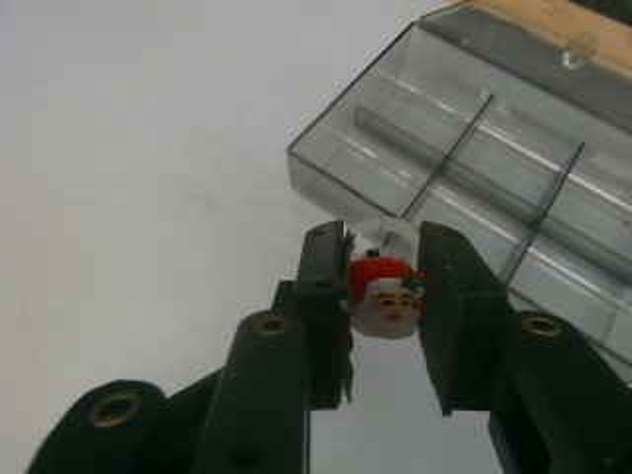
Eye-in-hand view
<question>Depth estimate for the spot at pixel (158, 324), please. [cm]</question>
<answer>21.4 centimetres.</answer>
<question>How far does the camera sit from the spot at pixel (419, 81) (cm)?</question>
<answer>27.8 centimetres.</answer>
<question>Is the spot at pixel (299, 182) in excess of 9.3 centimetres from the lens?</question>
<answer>Yep.</answer>
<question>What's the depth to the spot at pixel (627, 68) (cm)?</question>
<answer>33.1 centimetres.</answer>
